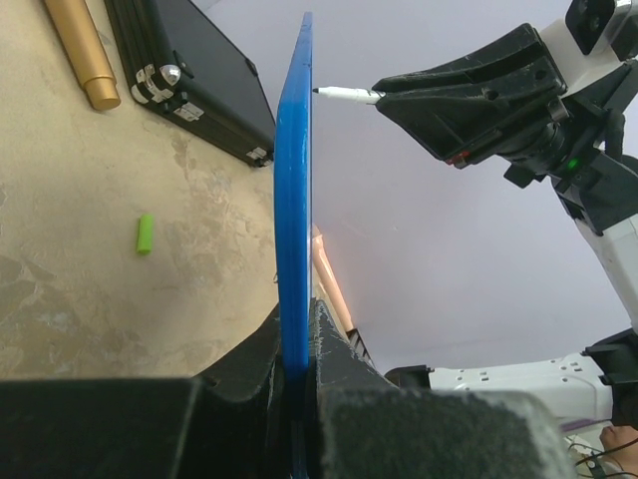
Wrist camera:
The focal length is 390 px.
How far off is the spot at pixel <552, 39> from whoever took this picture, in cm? Close to 28.2 centimetres.
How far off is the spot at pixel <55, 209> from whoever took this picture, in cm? Close to 28.8 centimetres.
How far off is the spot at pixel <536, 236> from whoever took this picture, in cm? Close to 70.7 centimetres.
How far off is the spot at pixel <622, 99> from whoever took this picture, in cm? Close to 33.8 centimetres.
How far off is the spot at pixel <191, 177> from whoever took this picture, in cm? Close to 48.6 centimetres.
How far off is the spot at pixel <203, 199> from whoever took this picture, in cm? Close to 49.1 centimetres.
